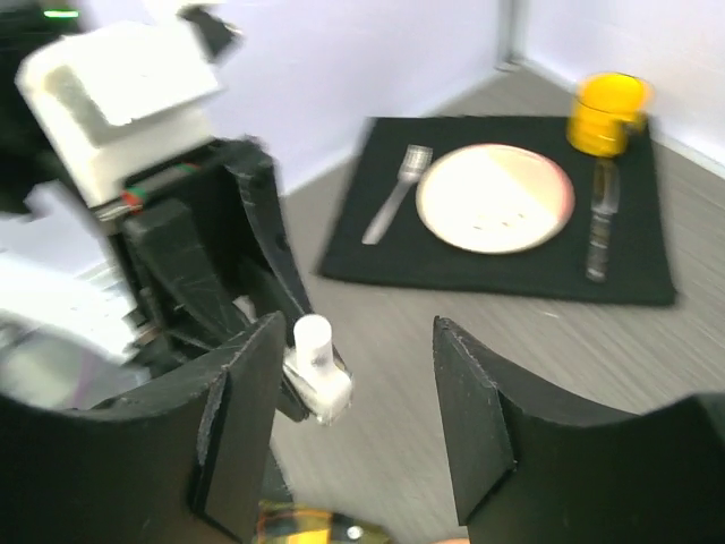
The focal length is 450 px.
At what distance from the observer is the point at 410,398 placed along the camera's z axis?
0.524 m

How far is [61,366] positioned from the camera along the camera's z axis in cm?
65.1

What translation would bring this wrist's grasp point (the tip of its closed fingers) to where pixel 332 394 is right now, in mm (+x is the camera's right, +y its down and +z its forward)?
(-12, 39, 54)

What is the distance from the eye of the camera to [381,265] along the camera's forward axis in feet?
2.055

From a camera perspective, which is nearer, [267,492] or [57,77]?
[57,77]

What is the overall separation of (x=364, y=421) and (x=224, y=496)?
45.0cm

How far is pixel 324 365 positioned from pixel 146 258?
0.276ft

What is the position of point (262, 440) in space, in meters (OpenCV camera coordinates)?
(-0.028, 0.046, 0.121)

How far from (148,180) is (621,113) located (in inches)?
24.58

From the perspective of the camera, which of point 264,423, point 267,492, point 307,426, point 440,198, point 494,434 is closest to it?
point 494,434

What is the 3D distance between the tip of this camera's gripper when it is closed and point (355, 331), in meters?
0.442

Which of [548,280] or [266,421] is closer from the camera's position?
[266,421]

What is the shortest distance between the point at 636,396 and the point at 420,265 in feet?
0.961

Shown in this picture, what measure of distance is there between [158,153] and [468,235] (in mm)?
498

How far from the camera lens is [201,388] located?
82 millimetres

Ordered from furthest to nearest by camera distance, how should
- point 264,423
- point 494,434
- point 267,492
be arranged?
point 267,492 → point 264,423 → point 494,434

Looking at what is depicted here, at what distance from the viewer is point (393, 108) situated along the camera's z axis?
835mm

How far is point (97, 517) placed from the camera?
0.054m

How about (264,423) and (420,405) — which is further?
(420,405)

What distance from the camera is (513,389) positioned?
82 mm

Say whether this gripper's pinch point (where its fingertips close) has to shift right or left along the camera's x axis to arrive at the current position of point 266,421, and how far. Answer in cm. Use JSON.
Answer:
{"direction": "left", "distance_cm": 2.5}

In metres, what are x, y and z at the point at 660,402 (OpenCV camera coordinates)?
(0.316, 0.140, 0.467)

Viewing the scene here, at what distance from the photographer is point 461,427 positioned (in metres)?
0.100

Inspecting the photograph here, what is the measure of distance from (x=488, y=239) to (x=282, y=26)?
16.80 inches

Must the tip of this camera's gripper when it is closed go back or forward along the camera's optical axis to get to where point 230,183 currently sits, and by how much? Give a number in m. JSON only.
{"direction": "forward", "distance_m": 0.043}

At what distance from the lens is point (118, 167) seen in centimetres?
16.6

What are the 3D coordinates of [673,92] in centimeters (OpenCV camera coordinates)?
(44.8, -25.9, 63.6)
